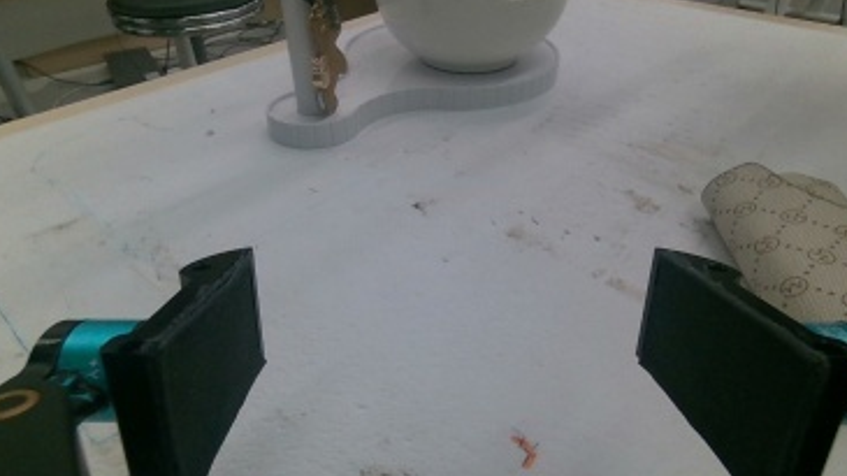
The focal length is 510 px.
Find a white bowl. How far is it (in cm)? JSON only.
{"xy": [469, 33], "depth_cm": 32.2}
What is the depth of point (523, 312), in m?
0.204
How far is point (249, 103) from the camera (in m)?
0.356
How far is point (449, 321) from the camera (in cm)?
20.0
